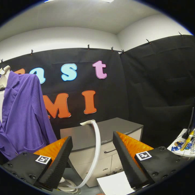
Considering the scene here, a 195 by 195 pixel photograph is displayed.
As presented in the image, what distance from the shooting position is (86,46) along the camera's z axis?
4.126ft

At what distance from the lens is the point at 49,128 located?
1.208 ft

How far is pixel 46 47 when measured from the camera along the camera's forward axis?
3.226ft

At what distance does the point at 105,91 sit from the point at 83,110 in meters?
0.425

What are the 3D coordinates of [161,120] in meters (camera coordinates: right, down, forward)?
(0.835, 0.319, 0.888)

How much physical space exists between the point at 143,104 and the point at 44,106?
1.200 meters

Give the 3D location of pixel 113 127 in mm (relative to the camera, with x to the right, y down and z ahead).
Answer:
(114, 238, 574)

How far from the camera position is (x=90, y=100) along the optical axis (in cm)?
113.9

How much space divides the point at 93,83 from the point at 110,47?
102.8 centimetres

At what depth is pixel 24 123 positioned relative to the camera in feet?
0.901

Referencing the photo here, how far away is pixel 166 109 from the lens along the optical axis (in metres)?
0.837

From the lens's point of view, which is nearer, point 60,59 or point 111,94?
point 60,59

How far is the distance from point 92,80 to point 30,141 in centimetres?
105.2

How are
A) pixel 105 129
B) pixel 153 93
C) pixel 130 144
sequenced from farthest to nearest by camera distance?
1. pixel 153 93
2. pixel 105 129
3. pixel 130 144

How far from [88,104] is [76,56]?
775mm

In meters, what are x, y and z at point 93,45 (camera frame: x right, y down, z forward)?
(-0.057, -1.052, 1.321)

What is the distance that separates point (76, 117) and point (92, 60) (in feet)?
3.039

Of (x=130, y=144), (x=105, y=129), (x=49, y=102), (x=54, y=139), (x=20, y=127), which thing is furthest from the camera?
(x=49, y=102)

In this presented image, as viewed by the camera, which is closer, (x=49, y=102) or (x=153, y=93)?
(x=49, y=102)

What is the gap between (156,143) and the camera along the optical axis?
88.4cm

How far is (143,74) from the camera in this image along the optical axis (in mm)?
1123

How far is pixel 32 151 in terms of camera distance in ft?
0.774

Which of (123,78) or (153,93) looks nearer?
(153,93)
